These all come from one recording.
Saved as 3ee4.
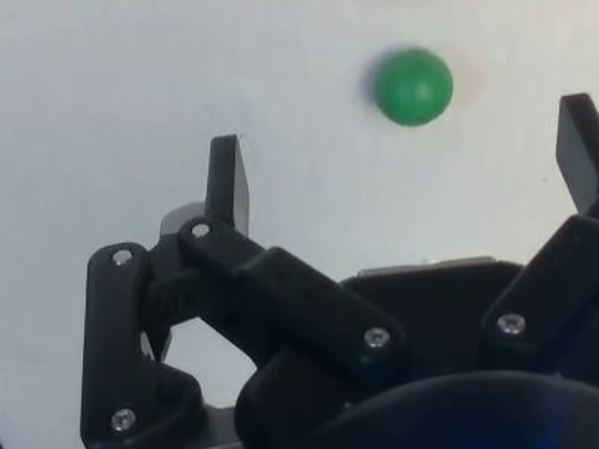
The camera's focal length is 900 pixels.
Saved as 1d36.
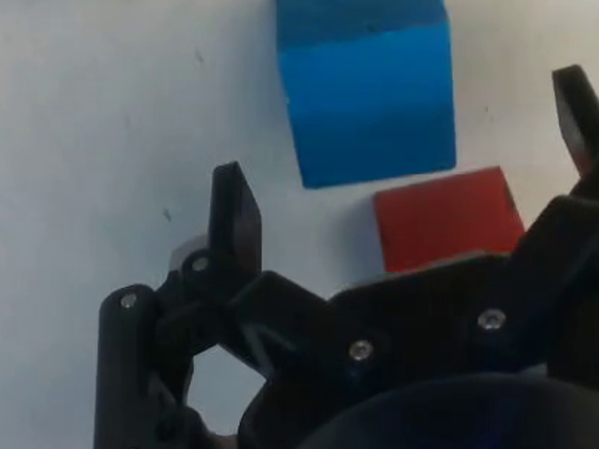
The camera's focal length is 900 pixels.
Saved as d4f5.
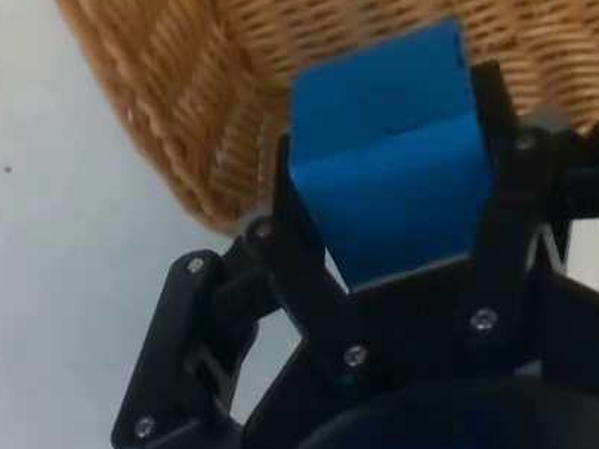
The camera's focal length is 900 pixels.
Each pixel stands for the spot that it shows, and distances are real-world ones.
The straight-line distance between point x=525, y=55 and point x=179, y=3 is 0.13 meters.
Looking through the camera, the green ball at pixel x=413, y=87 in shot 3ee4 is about 0.50 meters away.
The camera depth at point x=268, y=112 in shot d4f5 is 0.36 meters.
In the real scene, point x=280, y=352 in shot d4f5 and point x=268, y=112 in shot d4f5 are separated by 0.15 meters, point to point.
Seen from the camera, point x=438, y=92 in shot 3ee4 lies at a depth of 0.51 meters.
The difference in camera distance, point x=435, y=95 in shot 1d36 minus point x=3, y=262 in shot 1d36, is -0.10 meters.
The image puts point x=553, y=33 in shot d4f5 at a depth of 0.33 meters.
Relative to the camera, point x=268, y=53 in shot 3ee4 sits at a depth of 0.53 meters.
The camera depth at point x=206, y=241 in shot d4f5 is 0.42 meters.
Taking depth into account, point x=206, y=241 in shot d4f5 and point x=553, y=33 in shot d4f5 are 0.18 meters apart.
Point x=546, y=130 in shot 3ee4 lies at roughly 0.56 meters from the camera.
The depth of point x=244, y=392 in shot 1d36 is 0.41 meters.
